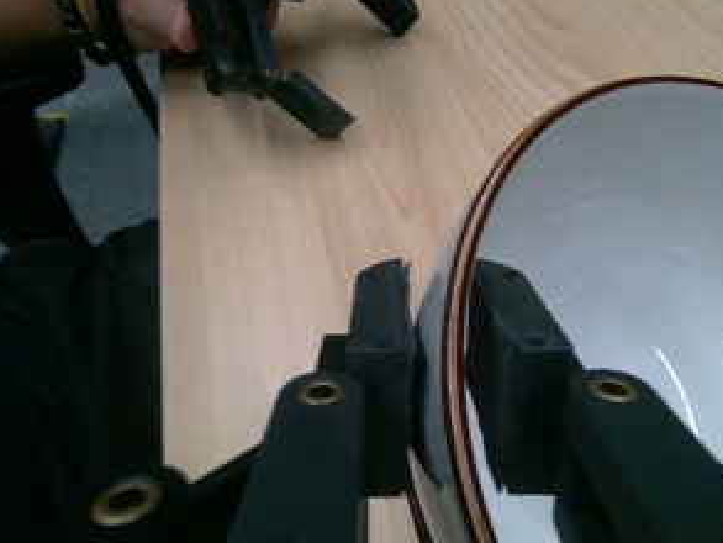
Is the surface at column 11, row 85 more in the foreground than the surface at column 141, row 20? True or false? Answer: False.
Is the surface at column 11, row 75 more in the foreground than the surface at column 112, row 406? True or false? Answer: False.
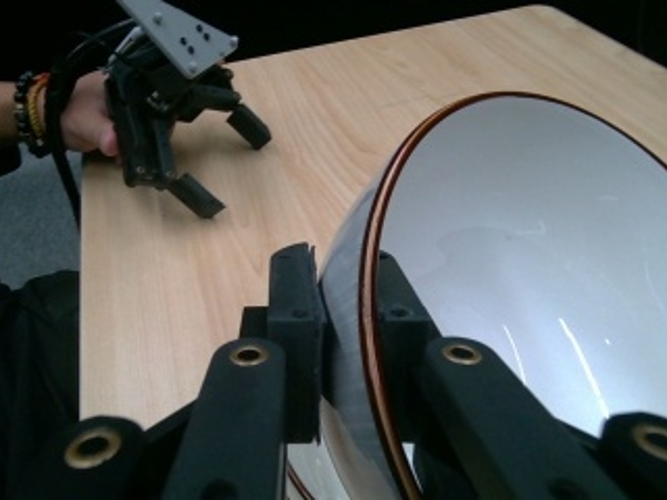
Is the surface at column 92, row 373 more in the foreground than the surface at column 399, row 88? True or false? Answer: True.
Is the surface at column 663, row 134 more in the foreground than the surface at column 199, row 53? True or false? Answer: False.
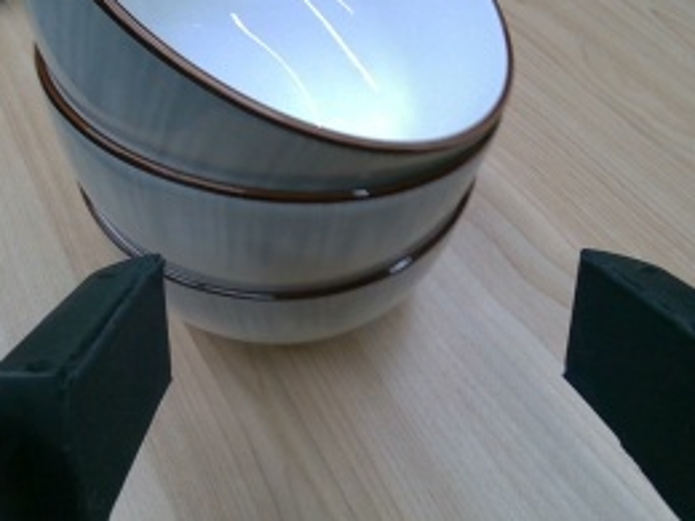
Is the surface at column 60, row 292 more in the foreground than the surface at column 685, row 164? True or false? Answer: True.
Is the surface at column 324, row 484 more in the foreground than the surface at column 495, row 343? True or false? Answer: True.
